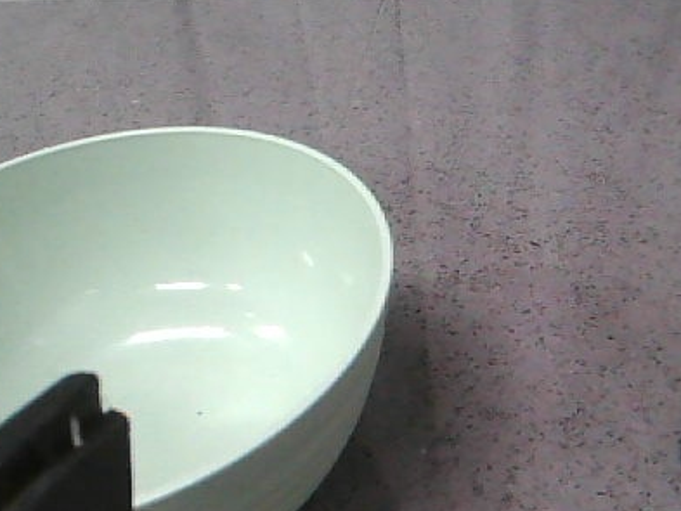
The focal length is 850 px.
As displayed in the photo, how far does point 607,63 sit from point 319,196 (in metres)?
0.342

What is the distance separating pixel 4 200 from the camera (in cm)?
36.1

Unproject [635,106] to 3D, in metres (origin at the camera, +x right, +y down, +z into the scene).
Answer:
(0.192, -0.097, 0.545)

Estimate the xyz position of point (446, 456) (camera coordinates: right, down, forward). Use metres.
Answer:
(0.042, 0.079, 0.342)

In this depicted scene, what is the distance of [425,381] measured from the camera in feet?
1.227

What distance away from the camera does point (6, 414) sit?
1.161 ft

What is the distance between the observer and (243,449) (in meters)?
0.228

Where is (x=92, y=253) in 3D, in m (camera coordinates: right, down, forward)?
(-0.109, -0.001, 0.385)

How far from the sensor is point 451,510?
0.323 metres

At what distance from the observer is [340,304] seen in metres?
0.345

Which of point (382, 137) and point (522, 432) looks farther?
point (382, 137)

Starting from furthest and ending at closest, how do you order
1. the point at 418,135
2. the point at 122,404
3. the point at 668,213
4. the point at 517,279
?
the point at 418,135 > the point at 668,213 > the point at 517,279 > the point at 122,404

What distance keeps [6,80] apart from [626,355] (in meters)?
0.510

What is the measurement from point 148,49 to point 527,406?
1.524ft

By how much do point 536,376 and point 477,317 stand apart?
0.146ft

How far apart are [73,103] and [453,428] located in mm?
404

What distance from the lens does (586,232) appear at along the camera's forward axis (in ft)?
1.459

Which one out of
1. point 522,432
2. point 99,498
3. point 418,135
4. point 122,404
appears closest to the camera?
point 99,498

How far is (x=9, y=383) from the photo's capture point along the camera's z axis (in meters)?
0.361

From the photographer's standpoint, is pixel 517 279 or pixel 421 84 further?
pixel 421 84

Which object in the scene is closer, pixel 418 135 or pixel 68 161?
pixel 68 161

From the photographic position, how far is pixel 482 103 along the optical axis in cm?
56.8

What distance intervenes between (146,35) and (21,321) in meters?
0.402
